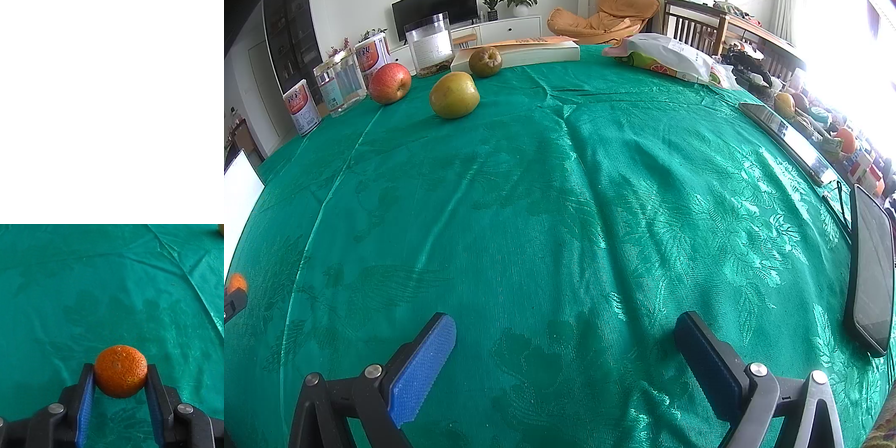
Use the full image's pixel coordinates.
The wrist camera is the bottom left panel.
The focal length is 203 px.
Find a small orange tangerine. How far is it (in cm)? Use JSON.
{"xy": [120, 375], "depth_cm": 10.6}
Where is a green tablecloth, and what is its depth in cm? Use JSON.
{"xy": [88, 284], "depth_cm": 19.8}
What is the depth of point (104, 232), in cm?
26.4
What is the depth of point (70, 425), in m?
0.07
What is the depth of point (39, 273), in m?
0.21
